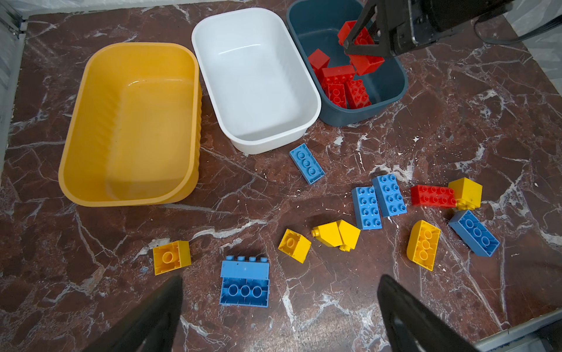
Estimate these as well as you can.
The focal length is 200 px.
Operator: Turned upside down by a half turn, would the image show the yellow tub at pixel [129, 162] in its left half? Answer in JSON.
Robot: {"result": "no"}
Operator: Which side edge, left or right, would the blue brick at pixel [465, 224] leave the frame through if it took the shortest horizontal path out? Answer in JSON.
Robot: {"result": "right"}
